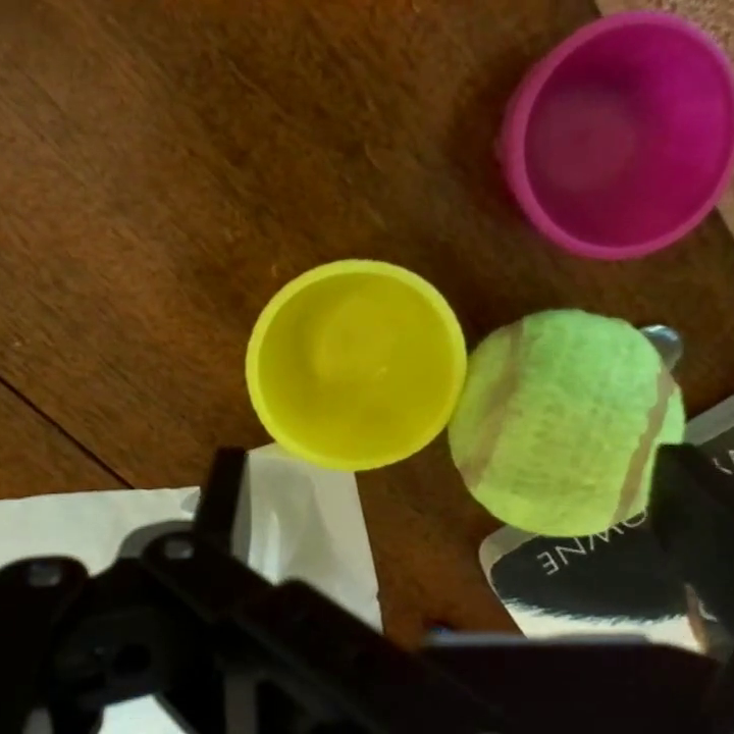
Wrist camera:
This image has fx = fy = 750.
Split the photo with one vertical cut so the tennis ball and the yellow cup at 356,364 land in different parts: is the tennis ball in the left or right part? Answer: right
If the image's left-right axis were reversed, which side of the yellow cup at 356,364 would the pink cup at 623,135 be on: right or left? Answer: left
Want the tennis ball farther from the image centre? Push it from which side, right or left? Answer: left
